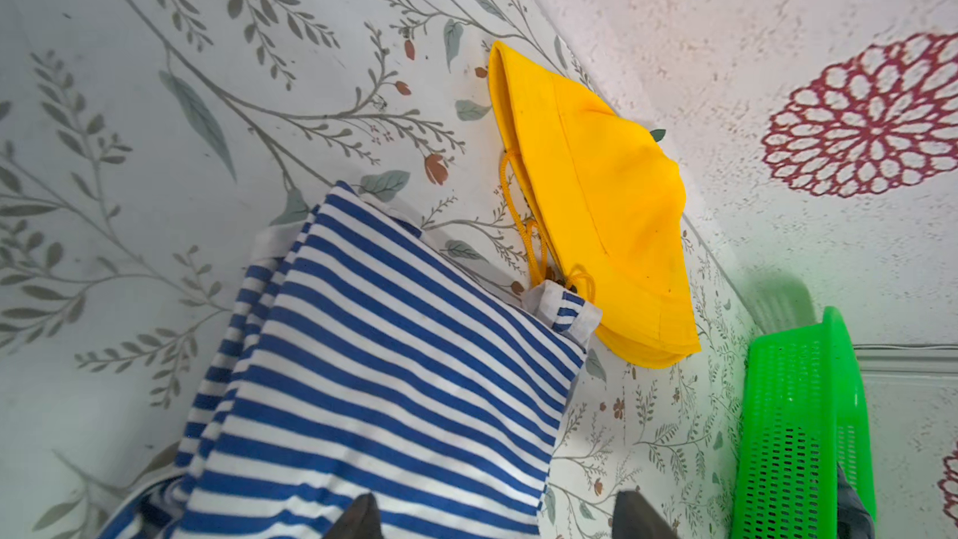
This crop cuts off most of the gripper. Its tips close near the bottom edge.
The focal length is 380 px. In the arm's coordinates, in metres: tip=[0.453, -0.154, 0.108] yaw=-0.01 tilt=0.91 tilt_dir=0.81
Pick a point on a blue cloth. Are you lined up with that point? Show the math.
Blue cloth: at (384, 382)
Where the gripper would land if lowered vertically: (372, 459)
Gap right in the image: about 0.003 m
Gap up in the image: about 0.027 m
Image right, in the arm's axes = (cos(yaw), sin(yaw)) = (cos(-0.01), sin(-0.01)) = (1.000, -0.010)
Image up, in the arm's axes = (-sin(yaw), cos(yaw)) = (0.010, 1.000)
Move = gap right * image right + gap up * image up = 0.003 * (1.000, -0.010) + 0.027 * (0.010, 1.000) = (0.003, 0.027) m
Goal = tip + move = (0.453, -0.154) + (0.003, 0.027) = (0.456, -0.127) m
Length of the move = sqrt(0.003^2 + 0.027^2) = 0.027 m
Lined up (within 0.02 m)? 0.027 >= 0.02, so no
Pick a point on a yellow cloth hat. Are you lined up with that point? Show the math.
Yellow cloth hat: at (600, 183)
Where the gripper would land if lowered vertically: (372, 459)
Gap right in the image: about 0.164 m
Gap up in the image: about 0.155 m
Image right, in the arm's axes = (cos(yaw), sin(yaw)) = (cos(-0.01), sin(-0.01)) = (1.000, -0.010)
Image up, in the arm's axes = (-sin(yaw), cos(yaw)) = (0.010, 1.000)
Move = gap right * image right + gap up * image up = 0.164 * (1.000, -0.010) + 0.155 * (0.010, 1.000) = (0.166, 0.153) m
Goal = tip + move = (0.453, -0.154) + (0.166, 0.153) = (0.619, -0.001) m
Length of the move = sqrt(0.166^2 + 0.153^2) = 0.226 m
Lined up (within 0.02 m)? 0.226 >= 0.02, so no
